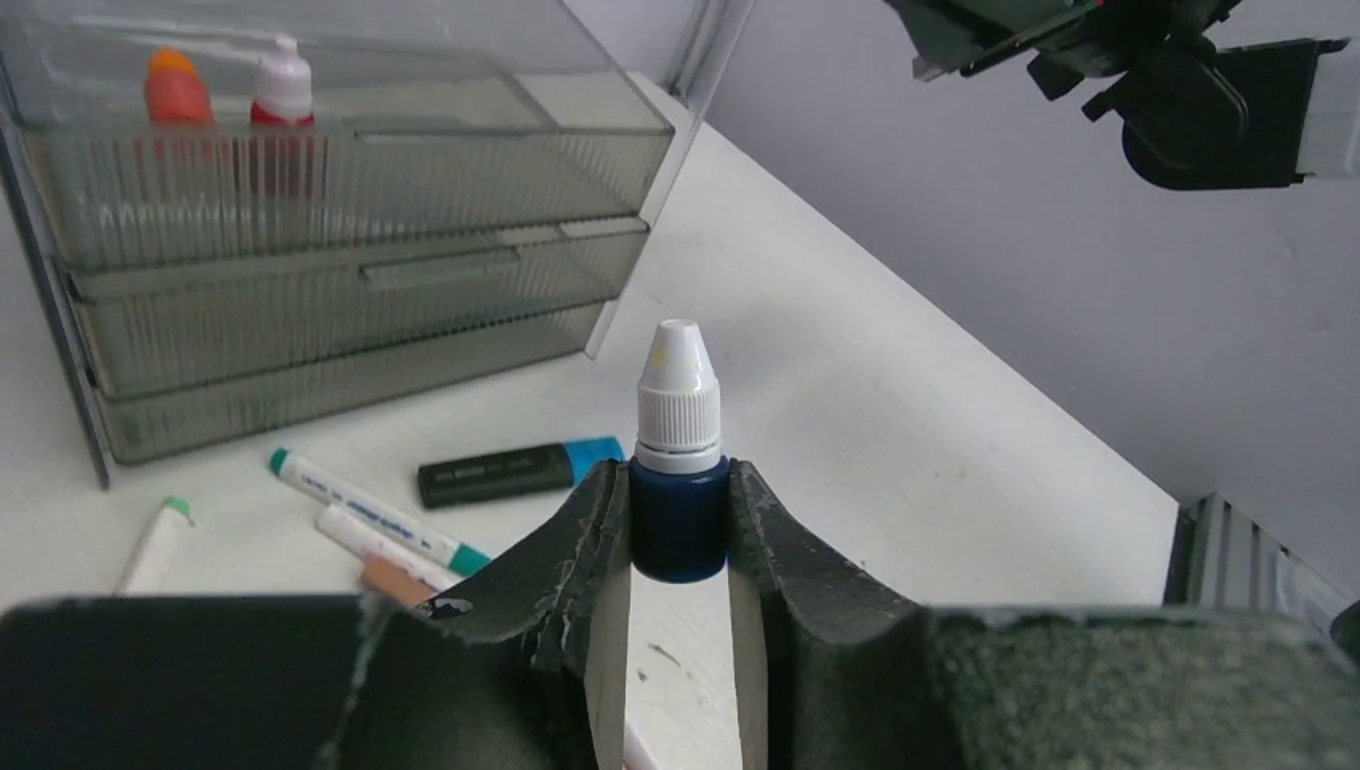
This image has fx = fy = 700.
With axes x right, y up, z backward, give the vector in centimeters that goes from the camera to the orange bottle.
(-19.0, 11.1, -25.5)

